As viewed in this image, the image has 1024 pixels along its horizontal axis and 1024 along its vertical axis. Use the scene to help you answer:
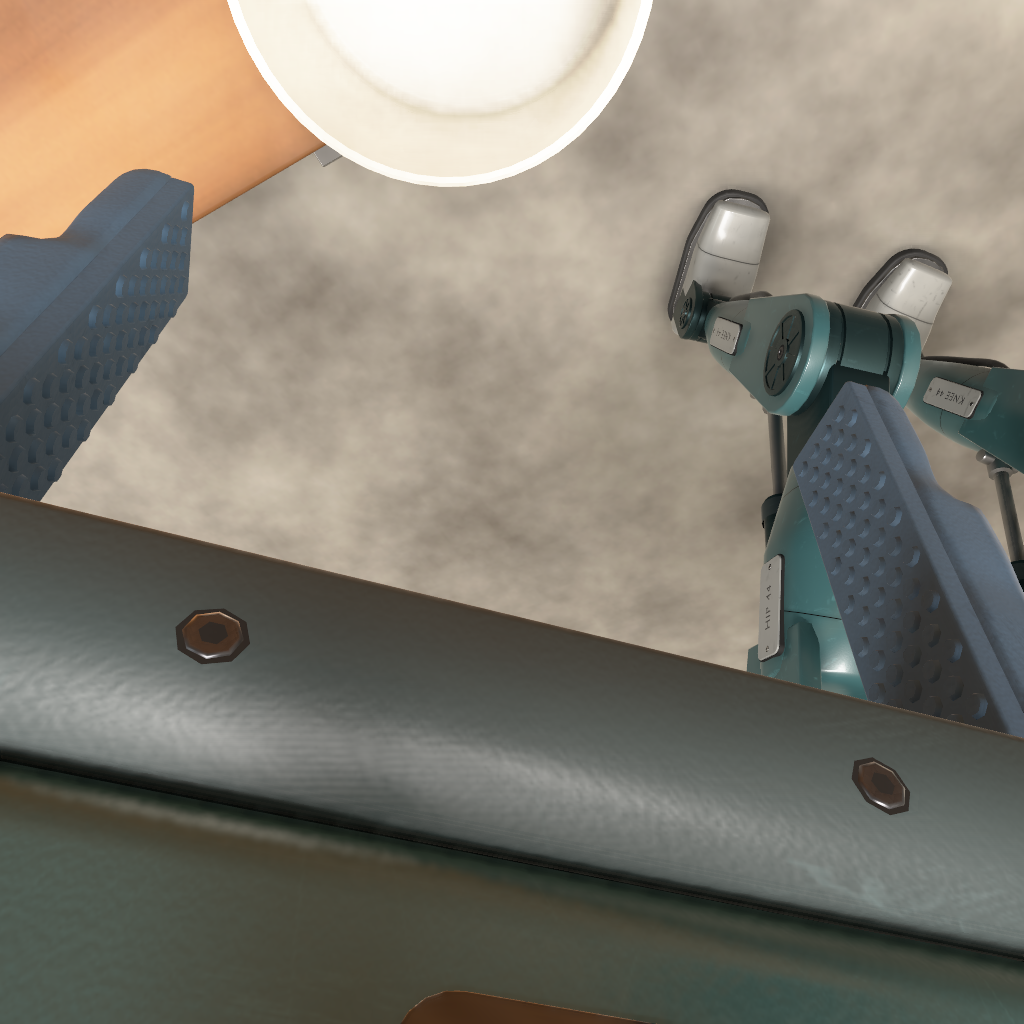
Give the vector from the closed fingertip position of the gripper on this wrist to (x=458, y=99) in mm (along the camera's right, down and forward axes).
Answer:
(-18, -96, 119)

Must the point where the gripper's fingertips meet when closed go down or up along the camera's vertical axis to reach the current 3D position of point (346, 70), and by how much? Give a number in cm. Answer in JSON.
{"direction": "up", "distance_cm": 10.0}

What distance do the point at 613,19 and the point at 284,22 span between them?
89 mm

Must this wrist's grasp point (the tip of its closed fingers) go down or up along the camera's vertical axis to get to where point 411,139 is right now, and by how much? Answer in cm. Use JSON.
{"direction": "up", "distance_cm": 7.5}

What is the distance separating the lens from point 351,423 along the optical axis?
1.39 m

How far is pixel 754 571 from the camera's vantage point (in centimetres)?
155.8

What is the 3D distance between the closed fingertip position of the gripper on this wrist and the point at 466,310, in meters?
1.14

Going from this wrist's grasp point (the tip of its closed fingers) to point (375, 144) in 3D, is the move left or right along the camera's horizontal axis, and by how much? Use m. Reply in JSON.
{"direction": "left", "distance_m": 0.038}

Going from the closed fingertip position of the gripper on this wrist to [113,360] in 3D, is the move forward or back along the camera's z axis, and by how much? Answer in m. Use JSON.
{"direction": "back", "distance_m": 0.032}

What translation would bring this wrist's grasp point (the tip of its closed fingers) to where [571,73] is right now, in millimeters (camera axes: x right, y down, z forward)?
(16, -100, 110)

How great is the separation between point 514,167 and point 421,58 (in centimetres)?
6.4

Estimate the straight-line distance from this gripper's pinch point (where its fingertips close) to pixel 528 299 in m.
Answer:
1.12

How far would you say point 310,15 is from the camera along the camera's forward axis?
9.94 inches

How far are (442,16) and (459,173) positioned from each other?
0.195 ft

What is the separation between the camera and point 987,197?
3.672ft

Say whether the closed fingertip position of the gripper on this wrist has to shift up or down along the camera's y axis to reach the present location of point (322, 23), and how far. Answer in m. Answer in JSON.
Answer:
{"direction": "up", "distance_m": 0.113}

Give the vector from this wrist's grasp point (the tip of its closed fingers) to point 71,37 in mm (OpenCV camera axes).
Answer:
(-135, -114, 116)

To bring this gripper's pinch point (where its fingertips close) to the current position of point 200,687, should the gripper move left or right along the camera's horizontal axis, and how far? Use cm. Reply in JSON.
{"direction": "left", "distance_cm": 2.2}

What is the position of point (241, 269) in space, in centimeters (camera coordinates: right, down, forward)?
(-37.8, -33.9, 123.0)

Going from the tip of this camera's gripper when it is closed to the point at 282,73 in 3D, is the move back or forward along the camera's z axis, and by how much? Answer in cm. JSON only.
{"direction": "forward", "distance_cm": 7.1}
